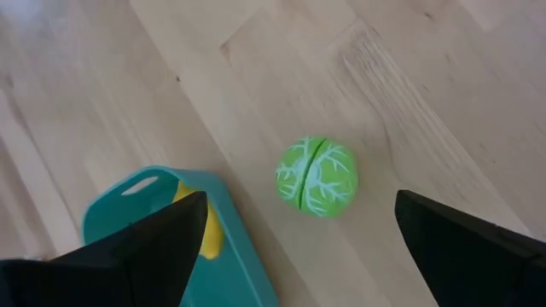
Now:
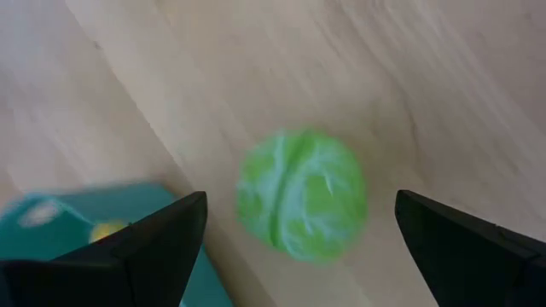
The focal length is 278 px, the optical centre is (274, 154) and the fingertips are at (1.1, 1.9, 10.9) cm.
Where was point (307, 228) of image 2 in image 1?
[322, 192]
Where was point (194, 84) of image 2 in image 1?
[245, 106]
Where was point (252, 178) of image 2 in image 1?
[288, 163]
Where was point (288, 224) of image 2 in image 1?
[310, 190]
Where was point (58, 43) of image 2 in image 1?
[148, 76]
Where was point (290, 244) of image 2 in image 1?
[310, 203]
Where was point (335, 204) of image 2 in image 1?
[339, 178]
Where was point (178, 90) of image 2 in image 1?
[233, 110]
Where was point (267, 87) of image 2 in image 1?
[295, 111]
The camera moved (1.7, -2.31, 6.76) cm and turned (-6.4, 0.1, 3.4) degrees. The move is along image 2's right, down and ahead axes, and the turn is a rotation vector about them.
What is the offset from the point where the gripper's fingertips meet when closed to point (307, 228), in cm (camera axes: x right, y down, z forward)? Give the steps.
Same point in image 1: (322, 192)
Lens distortion: small
With the camera's turn undone = (322, 192) rotated by (6.4, -0.1, -3.4) degrees = (322, 158)
Parallax in y = 158 - 228 = -70 px
Pixels from centre = 158 - 154 = 4 px
Depth = (focal length × move down - pixels from centre × move ahead) / parallax = (278 × (-2.31) - 4 × 6.76) / (-70) = (-642.18 - 27.04) / (-70) = -669.22 / (-70) = 9.6 cm
Right of the camera = (x - centre x) × depth / focal length = (307 - 274) × 9.6 / 278 = 1.1 cm
Down from the camera = (y - centre y) × depth / focal length = (228 - 154) × 9.6 / 278 = 2.6 cm
From the fingertips = (right, down, depth) - fingertips = (1.1, 2.6, 9.6) - (1.1, 1.9, 10.9) = (0.0, 0.7, -1.3) cm
Is that point where the fingertips would close? yes
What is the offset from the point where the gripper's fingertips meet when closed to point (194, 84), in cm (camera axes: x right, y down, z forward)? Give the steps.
Same point in image 1: (245, 106)
Lens distortion: small
With the camera's turn undone = (245, 106) rotated by (6.4, -0.1, -3.4) degrees = (240, 75)
Parallax in x = 240 - 194 = 46 px
Pixels from centre = 240 - 274 = -34 px
Depth = (focal length × move right - pixels from centre × move ahead) / parallax = (278 × 1.7 - (-34) × 6.76) / 46 = (472.6 - (-229.84)) / 46 = 702.44 / 46 = 15.3 cm
Right of the camera = (x - centre x) × depth / focal length = (194 - 274) × 15.3 / 278 = -4.4 cm
Down from the camera = (y - centre y) × depth / focal length = (84 - 154) × 15.3 / 278 = -3.9 cm
From the fingertips = (right, down, depth) - fingertips = (-4.4, -3.9, 15.3) - (1.1, 1.9, 10.9) = (-5.5, -5.8, 4.4) cm
Is that point where the fingertips would close? no
